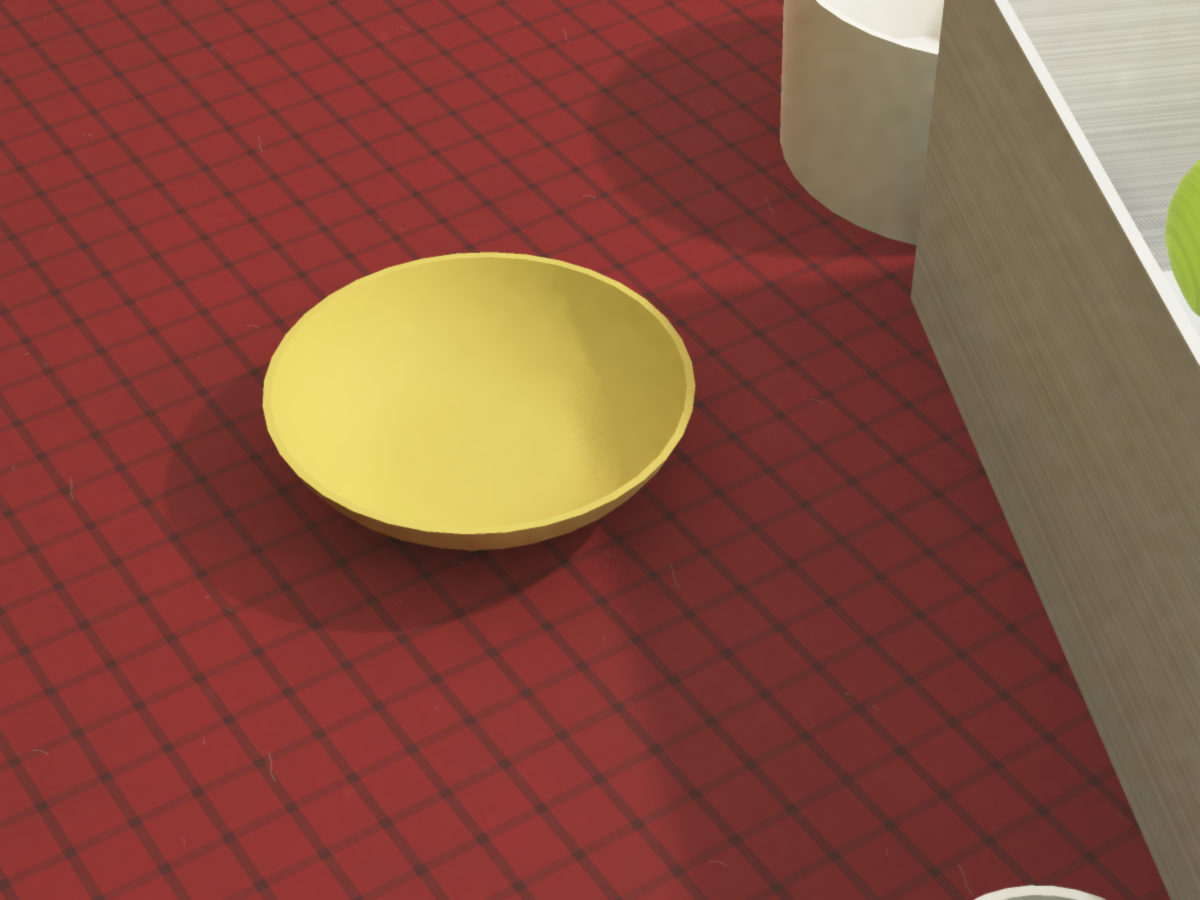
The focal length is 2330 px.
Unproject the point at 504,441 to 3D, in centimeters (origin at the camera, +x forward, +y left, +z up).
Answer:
(87.7, 3.6, 0.3)

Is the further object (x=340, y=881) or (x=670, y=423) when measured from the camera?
(x=670, y=423)

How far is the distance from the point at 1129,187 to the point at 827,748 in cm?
28.7

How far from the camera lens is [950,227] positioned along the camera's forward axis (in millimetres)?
879

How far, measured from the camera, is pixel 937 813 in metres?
0.750

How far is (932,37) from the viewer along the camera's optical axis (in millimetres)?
1085

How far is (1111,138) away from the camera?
90.5cm

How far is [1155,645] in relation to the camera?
713mm

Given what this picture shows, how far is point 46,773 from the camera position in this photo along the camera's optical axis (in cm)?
76.3

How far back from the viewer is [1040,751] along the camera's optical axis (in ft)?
2.525

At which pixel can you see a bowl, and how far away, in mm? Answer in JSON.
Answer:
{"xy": [479, 399], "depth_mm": 895}

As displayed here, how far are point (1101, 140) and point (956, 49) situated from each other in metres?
0.091

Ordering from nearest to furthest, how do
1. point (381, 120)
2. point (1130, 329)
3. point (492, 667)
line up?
point (1130, 329) → point (492, 667) → point (381, 120)

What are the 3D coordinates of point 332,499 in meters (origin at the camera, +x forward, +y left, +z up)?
(0.803, 0.092, -0.017)

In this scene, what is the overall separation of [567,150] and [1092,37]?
252mm

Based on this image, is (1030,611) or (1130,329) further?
(1030,611)

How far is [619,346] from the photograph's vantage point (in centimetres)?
89.0

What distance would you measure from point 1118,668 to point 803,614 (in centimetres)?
11.7
